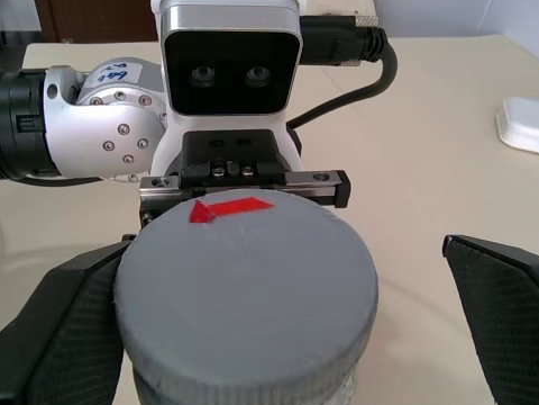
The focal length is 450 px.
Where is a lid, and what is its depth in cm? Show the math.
Location: (247, 309)
Edge pixels: (119, 322), (377, 281)
Size in the image = √((377 - 119)² + (322 - 281)²) = 261 px
Physical size ≈ 4.3 cm
Distance from the camera = focal length × physical size / size in the image = 450 × 4.3 / 261 = 7.4 cm
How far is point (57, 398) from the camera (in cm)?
6.1
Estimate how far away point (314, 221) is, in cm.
8.8
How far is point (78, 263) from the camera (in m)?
0.080
